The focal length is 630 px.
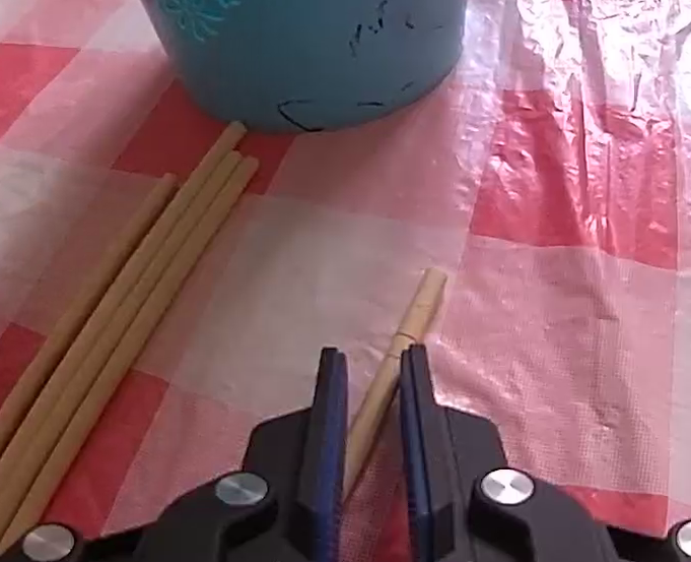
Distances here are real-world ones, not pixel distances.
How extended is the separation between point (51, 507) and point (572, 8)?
0.22 meters

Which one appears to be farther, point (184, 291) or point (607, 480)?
point (184, 291)

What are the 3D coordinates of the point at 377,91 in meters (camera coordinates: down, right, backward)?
(-0.052, 0.009, -0.168)

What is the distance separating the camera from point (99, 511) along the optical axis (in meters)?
0.12

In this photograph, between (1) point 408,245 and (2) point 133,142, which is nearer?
(1) point 408,245

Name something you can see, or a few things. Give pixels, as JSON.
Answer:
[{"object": "single chopstick", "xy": [392, 380]}]

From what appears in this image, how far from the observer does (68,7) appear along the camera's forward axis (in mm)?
239

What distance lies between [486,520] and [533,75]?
145 mm

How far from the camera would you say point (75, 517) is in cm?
12.0

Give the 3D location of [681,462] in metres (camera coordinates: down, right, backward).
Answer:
(0.039, 0.067, -0.110)

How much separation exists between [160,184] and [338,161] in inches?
1.99

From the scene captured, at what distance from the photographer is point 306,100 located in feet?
0.54

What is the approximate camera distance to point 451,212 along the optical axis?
0.505 ft

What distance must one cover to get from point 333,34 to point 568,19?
9.7 cm

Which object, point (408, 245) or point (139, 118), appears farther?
point (139, 118)

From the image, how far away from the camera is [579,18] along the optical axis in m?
0.19

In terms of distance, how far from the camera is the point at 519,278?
0.462 feet

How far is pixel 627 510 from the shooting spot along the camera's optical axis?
107 millimetres
